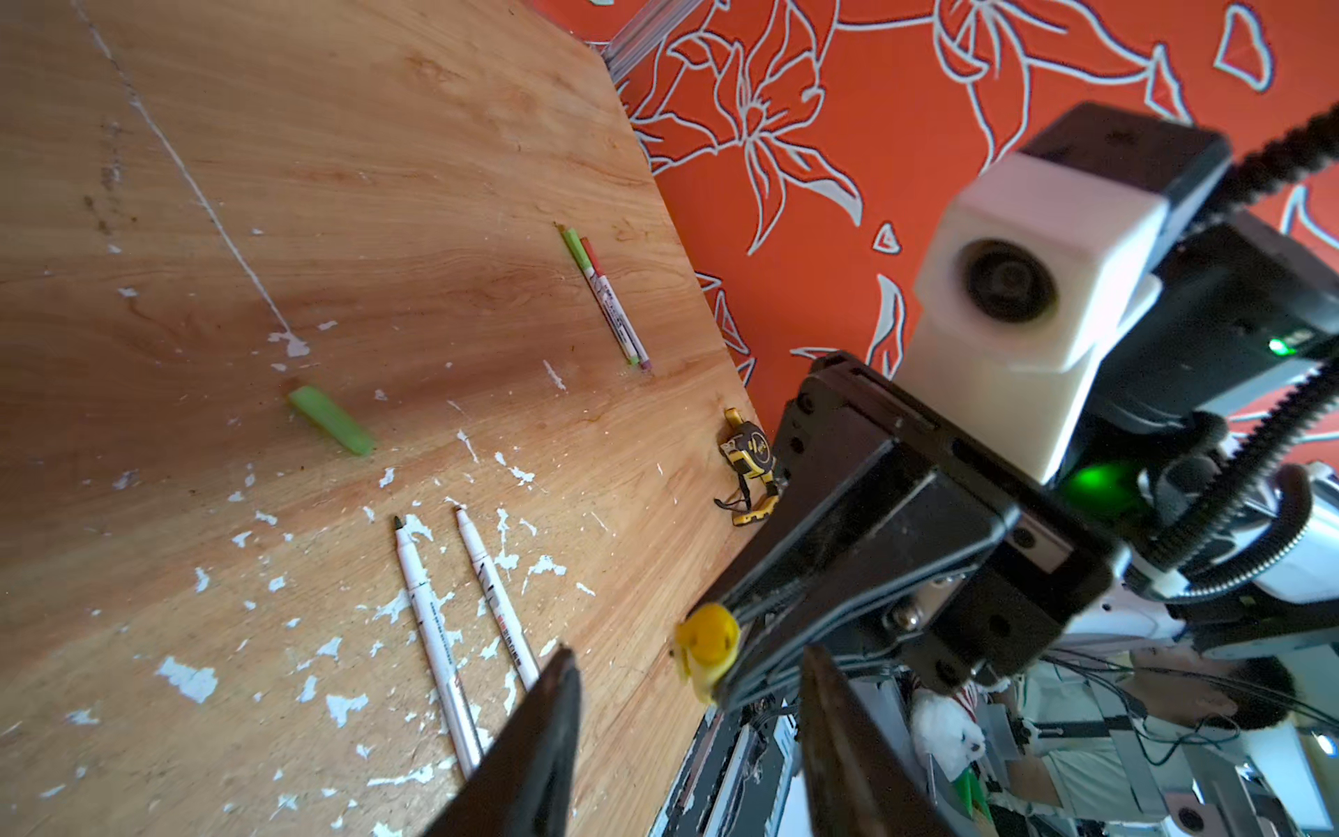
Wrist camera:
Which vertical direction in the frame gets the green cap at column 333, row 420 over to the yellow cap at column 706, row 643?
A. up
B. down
B
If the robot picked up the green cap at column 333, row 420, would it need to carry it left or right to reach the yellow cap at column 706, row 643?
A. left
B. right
B
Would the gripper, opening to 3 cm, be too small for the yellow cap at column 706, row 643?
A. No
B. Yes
A
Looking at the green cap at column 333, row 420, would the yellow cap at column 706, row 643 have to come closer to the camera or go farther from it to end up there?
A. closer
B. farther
B
